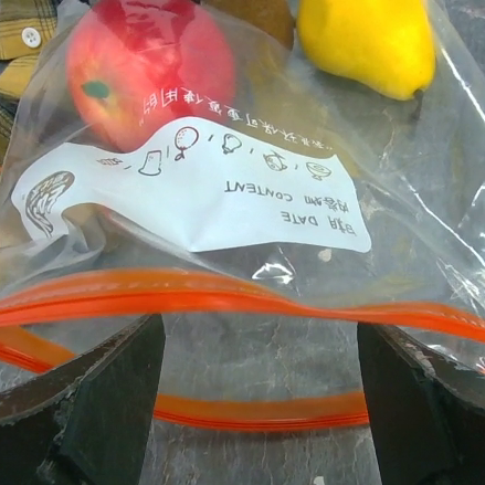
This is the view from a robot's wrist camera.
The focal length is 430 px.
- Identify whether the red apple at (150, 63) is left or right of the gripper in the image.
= left
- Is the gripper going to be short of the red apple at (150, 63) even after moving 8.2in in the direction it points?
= No
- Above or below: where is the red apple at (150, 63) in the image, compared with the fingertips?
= Above
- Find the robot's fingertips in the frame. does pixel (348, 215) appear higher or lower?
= Higher
